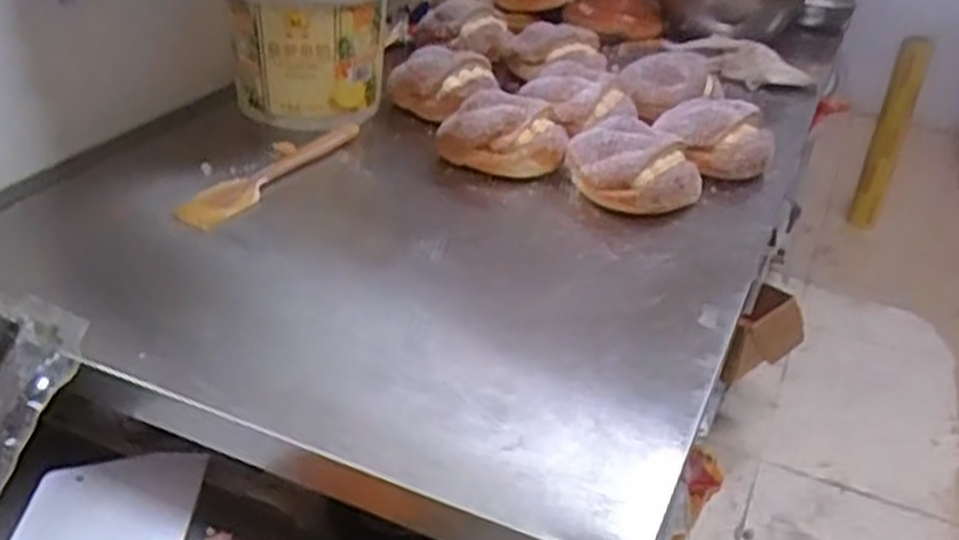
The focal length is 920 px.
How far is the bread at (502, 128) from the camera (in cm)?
103.1
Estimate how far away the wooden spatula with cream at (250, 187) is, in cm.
96.4
